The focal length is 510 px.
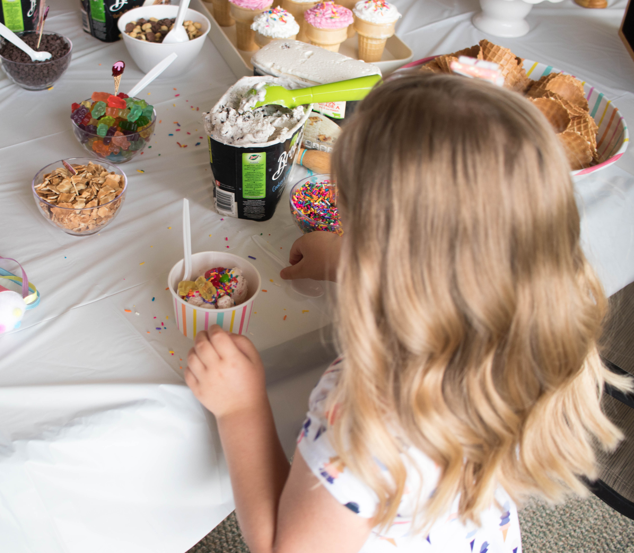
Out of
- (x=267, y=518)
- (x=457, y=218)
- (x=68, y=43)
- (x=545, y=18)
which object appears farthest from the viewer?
(x=545, y=18)

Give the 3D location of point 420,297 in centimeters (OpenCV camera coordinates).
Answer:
(10, 2, 50)

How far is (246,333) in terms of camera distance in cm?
74

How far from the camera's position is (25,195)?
89 centimetres

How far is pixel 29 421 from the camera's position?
1.97 feet

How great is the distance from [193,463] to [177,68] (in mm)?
903

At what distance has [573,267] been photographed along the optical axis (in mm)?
559

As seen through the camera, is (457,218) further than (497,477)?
No

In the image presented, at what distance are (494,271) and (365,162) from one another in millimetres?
164

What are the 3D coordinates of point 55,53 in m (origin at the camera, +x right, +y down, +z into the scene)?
(-0.56, -0.48, 1.10)

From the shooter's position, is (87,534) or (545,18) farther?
(545,18)

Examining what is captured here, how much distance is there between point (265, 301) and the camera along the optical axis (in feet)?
2.58

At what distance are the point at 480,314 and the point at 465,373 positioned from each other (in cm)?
7

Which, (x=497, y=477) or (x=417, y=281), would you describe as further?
(x=497, y=477)

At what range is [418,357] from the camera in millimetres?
531

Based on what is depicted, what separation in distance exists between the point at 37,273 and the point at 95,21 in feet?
2.60

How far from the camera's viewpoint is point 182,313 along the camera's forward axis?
684mm

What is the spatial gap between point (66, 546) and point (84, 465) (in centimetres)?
10

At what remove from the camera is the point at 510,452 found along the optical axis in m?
0.61

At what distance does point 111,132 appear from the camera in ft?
3.09

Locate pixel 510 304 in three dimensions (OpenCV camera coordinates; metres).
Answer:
(0.19, 0.03, 0.51)

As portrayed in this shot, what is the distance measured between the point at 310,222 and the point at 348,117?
287 millimetres

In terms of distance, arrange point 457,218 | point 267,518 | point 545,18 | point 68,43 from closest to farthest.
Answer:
point 457,218 < point 267,518 < point 68,43 < point 545,18
